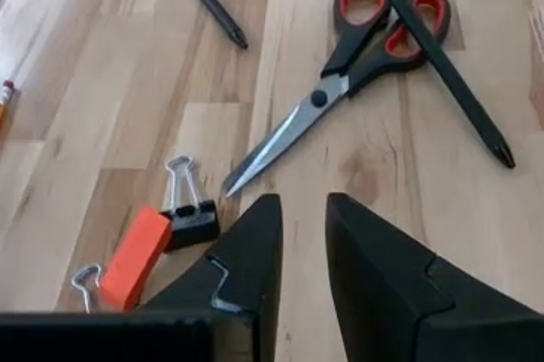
Q1. If a horizontal line sweeps up the photo from its bottom edge, which would it touch first, the scissors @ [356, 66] or the binder clip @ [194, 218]?
A1. The binder clip.

Q2. If the scissors and the binder clip swapped places, would the scissors end up farther left in the picture?
A2. Yes.

Q3. To check whether a tray fits between them, you run a ruler from the binder clip toward the scissors. Which way in the picture does it point, right or left?
A3. Right.

Q4. If the photo is revealed on screen with a downward wipe, which of the binder clip or the scissors shows up first?
A4. The scissors.

